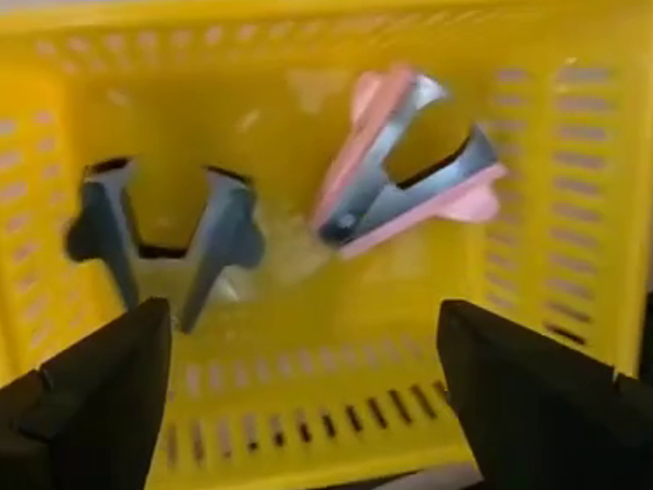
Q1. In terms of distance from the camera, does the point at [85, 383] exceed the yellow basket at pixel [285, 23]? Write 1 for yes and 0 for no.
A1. 0

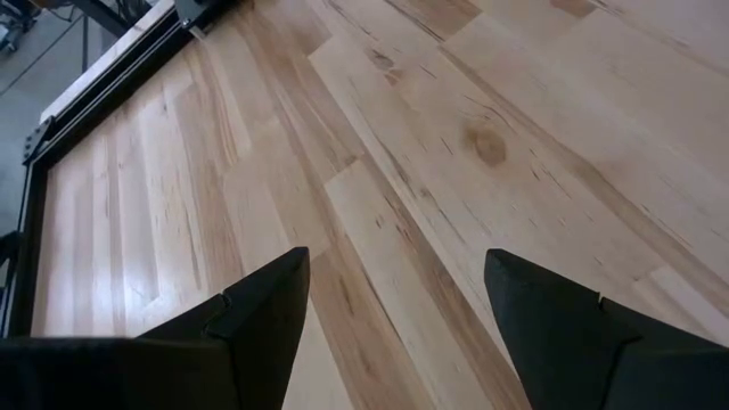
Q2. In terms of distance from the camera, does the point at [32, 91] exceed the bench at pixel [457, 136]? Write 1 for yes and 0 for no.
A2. 1

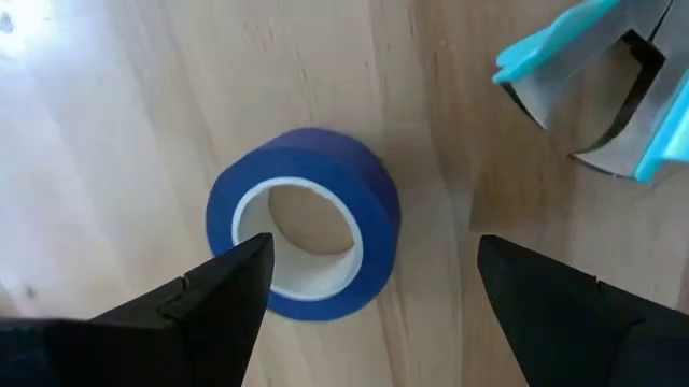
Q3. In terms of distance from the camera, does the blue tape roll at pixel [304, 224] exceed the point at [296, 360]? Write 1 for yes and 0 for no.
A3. 0

